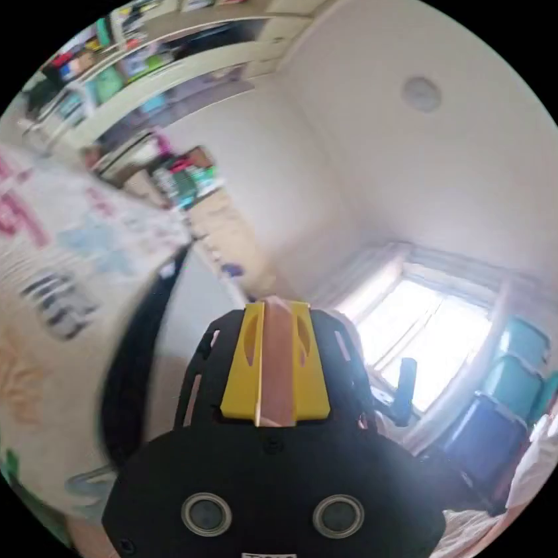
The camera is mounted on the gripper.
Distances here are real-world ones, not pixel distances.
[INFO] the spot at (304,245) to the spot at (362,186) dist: 1.40 meters.
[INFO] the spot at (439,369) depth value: 1.42 meters.
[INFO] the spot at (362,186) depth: 2.69 meters.
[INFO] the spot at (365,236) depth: 3.38 meters.
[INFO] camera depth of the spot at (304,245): 3.05 meters.
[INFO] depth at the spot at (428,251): 2.35 meters.
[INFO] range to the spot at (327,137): 2.45 meters.
